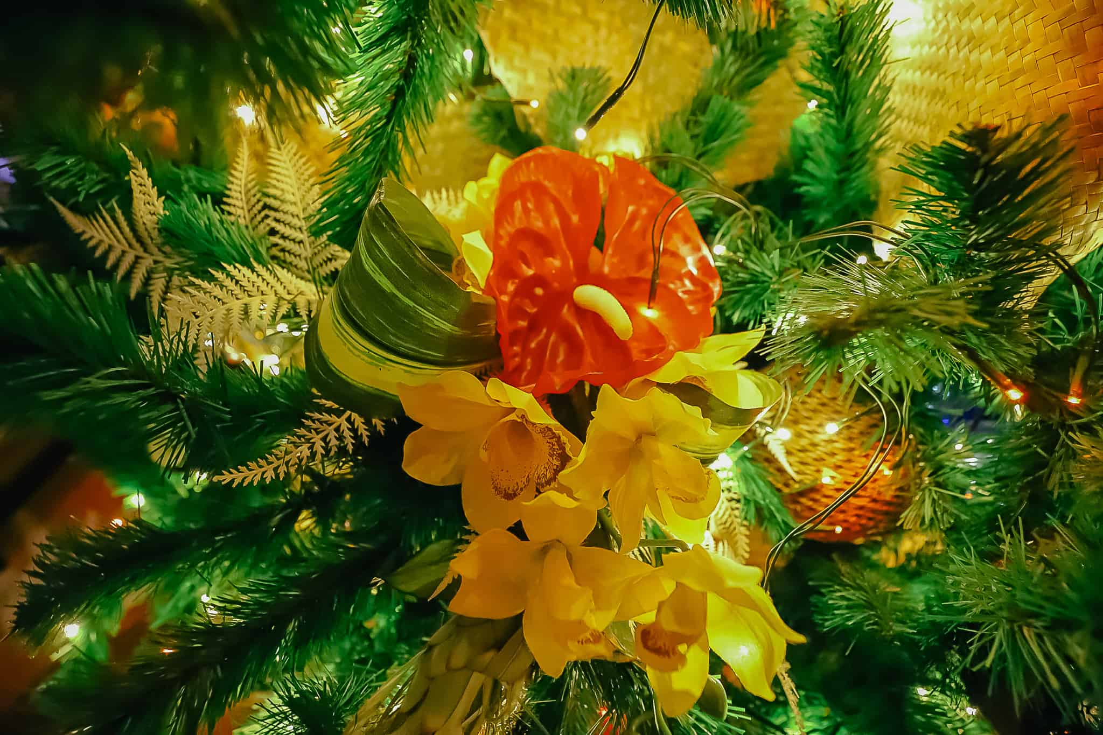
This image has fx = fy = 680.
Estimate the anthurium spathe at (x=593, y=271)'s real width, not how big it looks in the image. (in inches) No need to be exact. ~4 inches.
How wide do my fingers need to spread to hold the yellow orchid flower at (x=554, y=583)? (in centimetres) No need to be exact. ~9 centimetres.
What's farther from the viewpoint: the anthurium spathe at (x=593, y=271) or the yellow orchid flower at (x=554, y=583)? The anthurium spathe.
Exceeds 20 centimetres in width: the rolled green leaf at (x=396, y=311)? Nope.
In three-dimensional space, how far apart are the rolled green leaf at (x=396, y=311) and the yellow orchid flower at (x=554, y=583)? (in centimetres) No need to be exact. ~14 centimetres.
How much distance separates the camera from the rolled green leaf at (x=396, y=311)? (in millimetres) ~324 millimetres.
